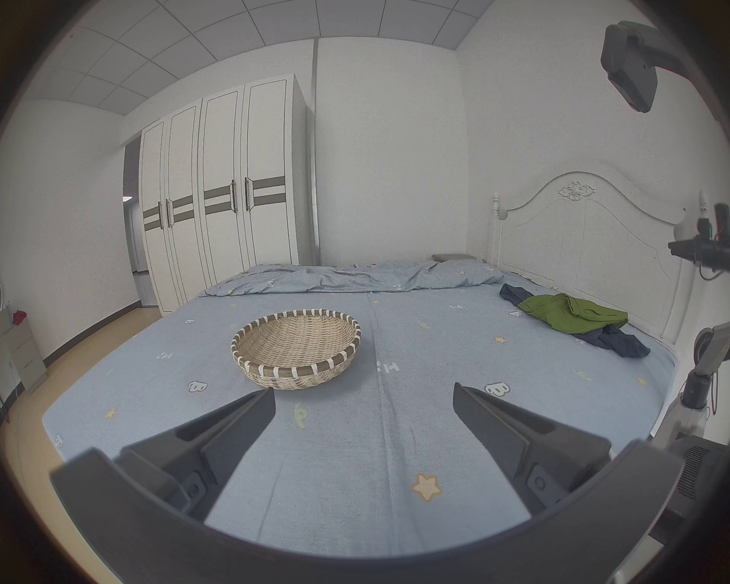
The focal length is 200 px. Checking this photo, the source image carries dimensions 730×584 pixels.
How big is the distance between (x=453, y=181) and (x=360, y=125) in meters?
1.053

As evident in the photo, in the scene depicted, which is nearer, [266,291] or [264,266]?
[266,291]

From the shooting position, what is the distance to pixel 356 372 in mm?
389

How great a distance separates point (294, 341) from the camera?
1.611 feet

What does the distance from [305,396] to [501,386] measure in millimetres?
375

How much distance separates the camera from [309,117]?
141.9 centimetres

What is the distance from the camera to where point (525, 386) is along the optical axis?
30.5 cm

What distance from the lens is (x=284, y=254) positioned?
4.435 ft

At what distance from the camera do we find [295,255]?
136.3 cm

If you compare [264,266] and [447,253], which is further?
[447,253]

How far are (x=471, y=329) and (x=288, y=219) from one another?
50.46 inches

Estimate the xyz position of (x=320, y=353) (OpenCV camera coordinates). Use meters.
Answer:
(-0.107, 0.146, 0.454)

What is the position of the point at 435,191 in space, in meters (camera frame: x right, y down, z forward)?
(0.696, -1.002, 1.757)

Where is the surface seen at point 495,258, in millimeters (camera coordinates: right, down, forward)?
(1048, -273, 1403)

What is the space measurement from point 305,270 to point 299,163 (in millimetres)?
1021

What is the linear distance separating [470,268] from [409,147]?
140.0 centimetres

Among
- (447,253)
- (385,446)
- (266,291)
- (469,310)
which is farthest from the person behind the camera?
(447,253)

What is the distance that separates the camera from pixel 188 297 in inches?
54.37

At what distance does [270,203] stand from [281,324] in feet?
3.595

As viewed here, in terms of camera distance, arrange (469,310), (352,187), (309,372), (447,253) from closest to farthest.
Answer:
(309,372) → (469,310) → (352,187) → (447,253)

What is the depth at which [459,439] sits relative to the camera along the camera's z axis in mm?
232

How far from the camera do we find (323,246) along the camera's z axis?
1.852 m

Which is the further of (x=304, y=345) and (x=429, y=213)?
(x=429, y=213)
